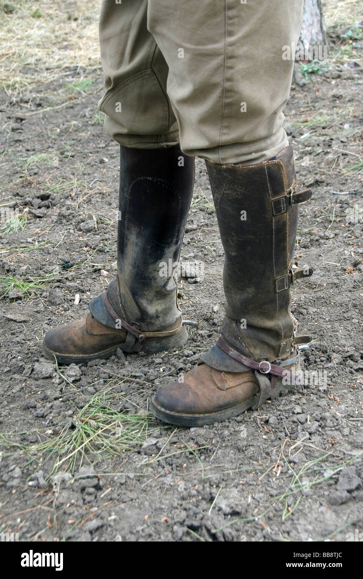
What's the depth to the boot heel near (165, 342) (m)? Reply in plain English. 1.58 metres.
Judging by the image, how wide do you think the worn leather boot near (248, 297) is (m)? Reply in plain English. 0.16 metres wide.
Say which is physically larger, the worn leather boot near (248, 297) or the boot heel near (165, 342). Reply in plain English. The worn leather boot is larger.
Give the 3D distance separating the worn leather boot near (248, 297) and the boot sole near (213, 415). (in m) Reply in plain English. They're about 0.21 metres apart.
